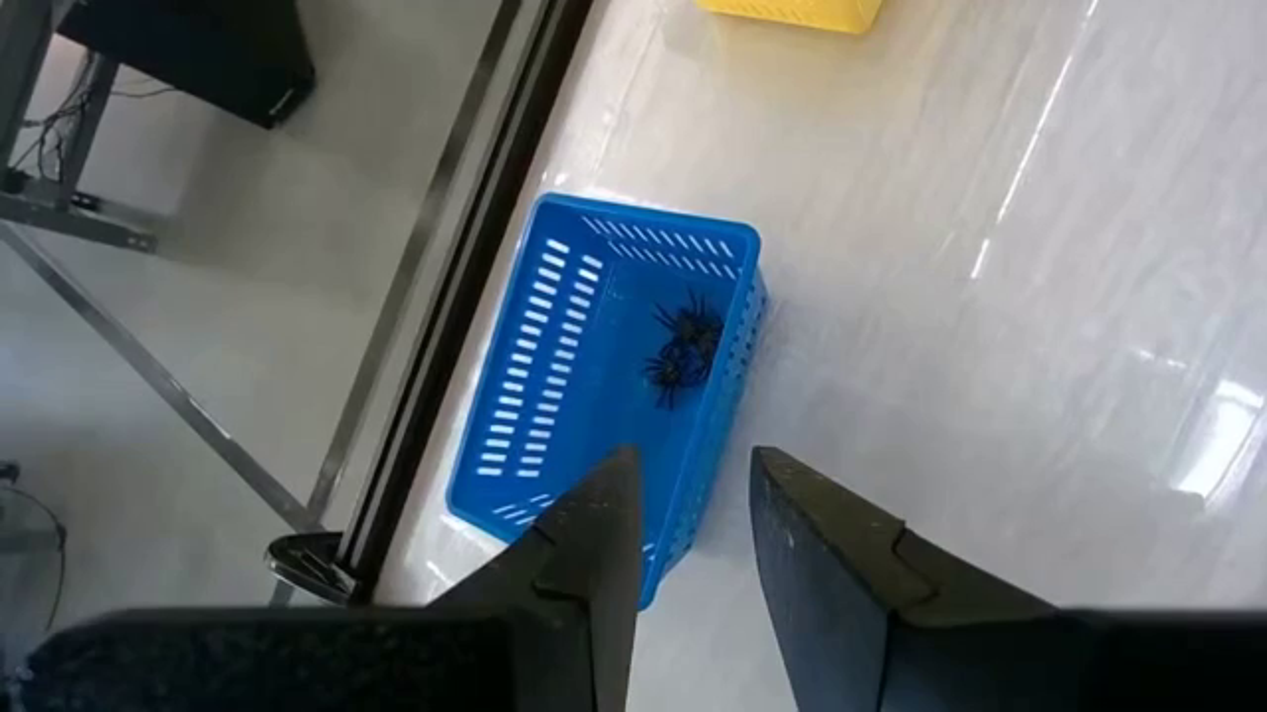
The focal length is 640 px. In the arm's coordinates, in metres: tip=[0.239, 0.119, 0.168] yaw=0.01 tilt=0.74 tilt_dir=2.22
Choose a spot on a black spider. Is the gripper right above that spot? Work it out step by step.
Black spider: pixel (670, 372)
Where the gripper would land: (874, 493)
Offset right in the picture ≈ -0.087 m
Offset up in the picture ≈ 0.058 m
Picture right, in the arm's axes = (cos(yaw), sin(yaw)) = (cos(0.01), sin(0.01)) = (1.000, 0.010)
Picture up, in the arm's axes = (-sin(yaw), cos(yaw)) = (-0.010, 1.000)
Move = offset right × picture right + offset up × picture up = -0.087 × (1.000, 0.010) + 0.058 × (-0.010, 1.000) = (-0.088, 0.057) m
New position = tip + move = (0.239, 0.119) + (-0.088, 0.057) = (0.151, 0.176) m
Distance to move = √((-0.088)² + 0.057²) = 0.105 m
Lined up (within 0.02 m)? 0.105 ≥ 0.02, so no
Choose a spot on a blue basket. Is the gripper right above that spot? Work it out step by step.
Blue basket: pixel (592, 376)
Where the gripper would land: (874, 493)
Offset right in the picture ≈ -0.131 m
Offset up in the picture ≈ 0.060 m
Picture right, in the arm's axes = (cos(yaw), sin(yaw)) = (cos(0.01), sin(0.01)) = (1.000, 0.010)
Picture up, in the arm's axes = (-sin(yaw), cos(yaw)) = (-0.010, 1.000)
Move = offset right × picture right + offset up × picture up = -0.131 × (1.000, 0.010) + 0.060 × (-0.010, 1.000) = (-0.132, 0.059) m
New position = tip + move = (0.239, 0.119) + (-0.132, 0.059) = (0.107, 0.178) m
Distance to move = √((-0.132)² + 0.059²) = 0.145 m
Lined up (within 0.02 m)? 0.145 ≥ 0.02, so no
